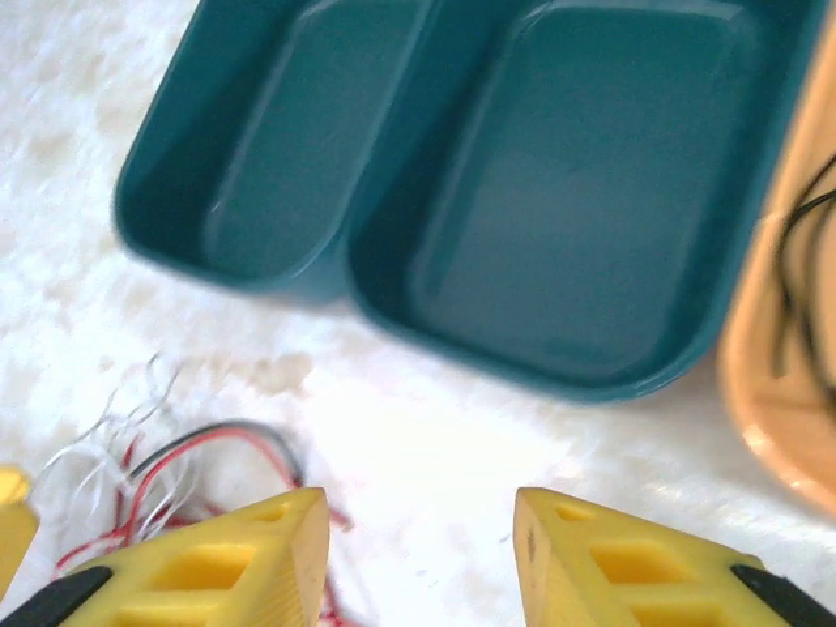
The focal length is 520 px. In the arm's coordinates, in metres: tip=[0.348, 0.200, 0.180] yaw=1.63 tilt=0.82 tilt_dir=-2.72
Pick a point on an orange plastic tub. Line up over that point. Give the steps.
Orange plastic tub: pixel (781, 412)
Going straight down, the gripper lands at: (543, 491)
Offset right in the image ≈ 0.102 m
Offset up in the image ≈ 0.031 m
Image right, in the arm's axes = (cos(yaw), sin(yaw)) = (cos(1.63), sin(1.63)) = (-0.059, 0.998)
Image up, in the arm's axes = (-sin(yaw), cos(yaw)) = (-0.998, -0.059)
Move = offset right × image right + offset up × image up = 0.102 × (-0.059, 0.998) + 0.031 × (-0.998, -0.059) = (-0.037, 0.100) m
New position = tip + move = (0.348, 0.200) + (-0.037, 0.100) = (0.311, 0.300) m
Distance to move = √((-0.037)² + 0.100²) = 0.107 m
Already lined up (within 0.02 m)? 0.107 ≥ 0.02, so no
